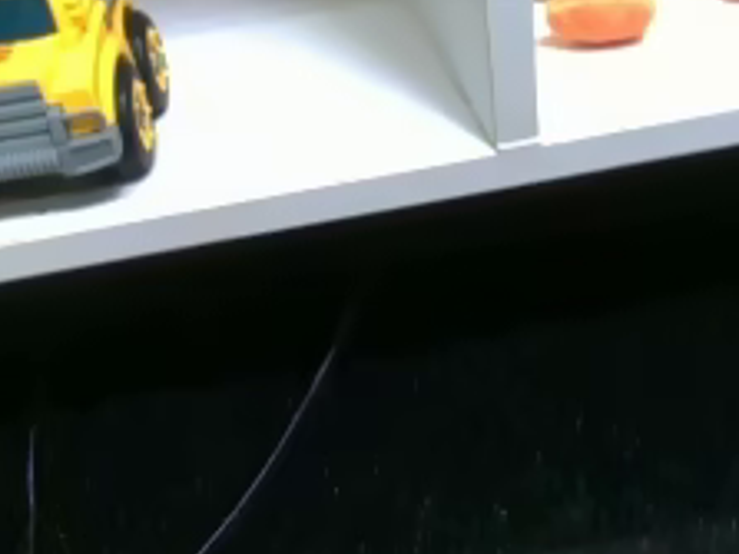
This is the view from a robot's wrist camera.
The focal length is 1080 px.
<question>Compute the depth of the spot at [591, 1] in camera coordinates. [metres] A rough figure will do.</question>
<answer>0.35 m</answer>
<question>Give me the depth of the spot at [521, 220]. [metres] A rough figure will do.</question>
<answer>0.46 m</answer>
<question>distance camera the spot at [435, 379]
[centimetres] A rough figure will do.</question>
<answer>38 cm</answer>
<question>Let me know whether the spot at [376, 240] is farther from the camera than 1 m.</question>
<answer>nope</answer>
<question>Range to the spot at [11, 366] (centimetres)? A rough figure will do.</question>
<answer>41 cm</answer>
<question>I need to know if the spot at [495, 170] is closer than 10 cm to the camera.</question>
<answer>nope</answer>
